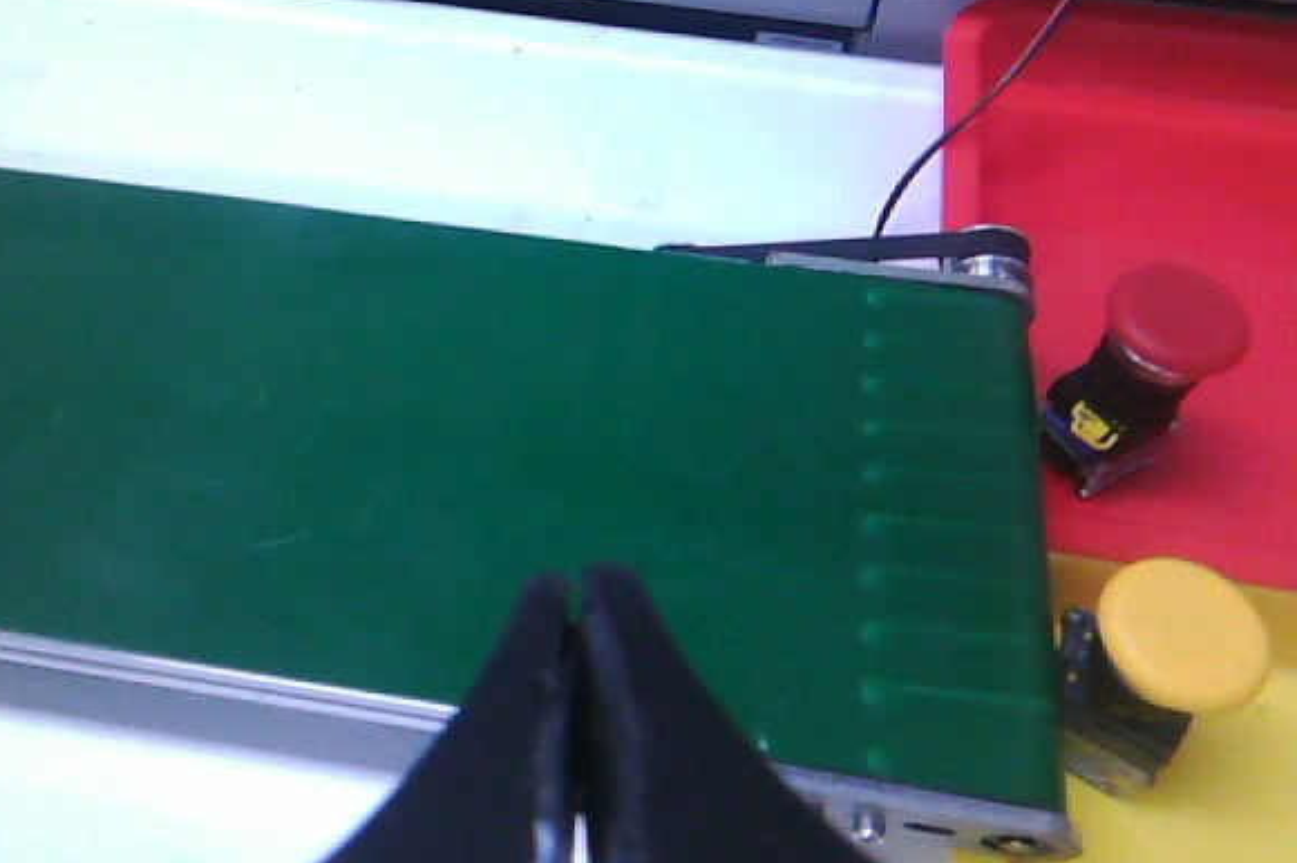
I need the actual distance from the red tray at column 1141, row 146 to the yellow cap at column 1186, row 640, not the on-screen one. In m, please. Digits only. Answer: 0.268
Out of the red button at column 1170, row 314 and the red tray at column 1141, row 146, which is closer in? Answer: red button
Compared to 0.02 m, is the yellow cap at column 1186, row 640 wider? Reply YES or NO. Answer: YES
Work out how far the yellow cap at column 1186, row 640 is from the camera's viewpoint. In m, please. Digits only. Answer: 0.257
